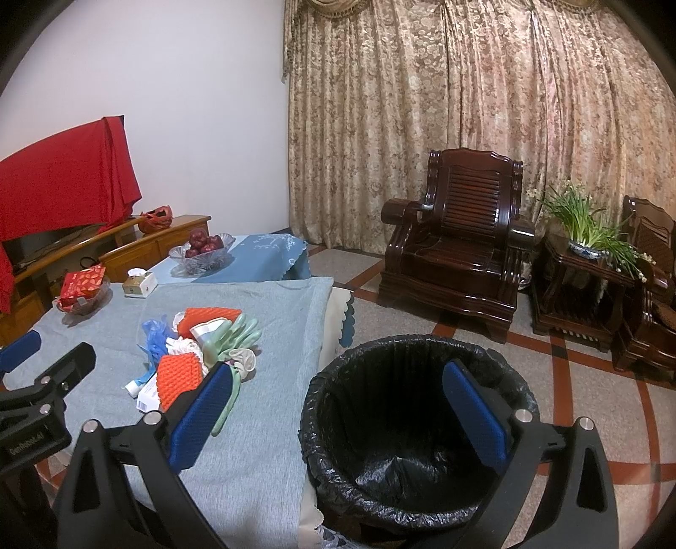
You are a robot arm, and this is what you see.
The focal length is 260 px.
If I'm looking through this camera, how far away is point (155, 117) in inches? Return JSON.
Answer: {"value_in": 50.2}
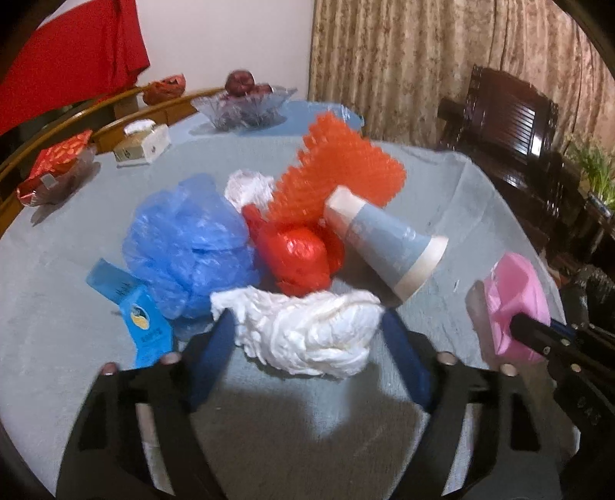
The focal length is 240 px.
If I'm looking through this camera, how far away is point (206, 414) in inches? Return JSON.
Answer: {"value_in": 4.0}
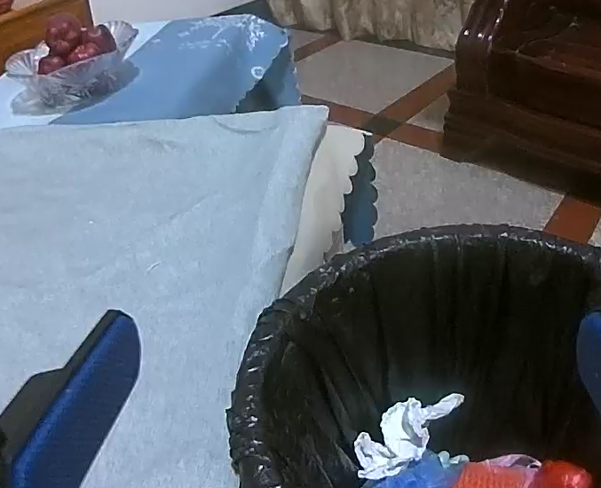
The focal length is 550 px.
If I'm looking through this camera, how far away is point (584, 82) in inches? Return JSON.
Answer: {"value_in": 44.9}
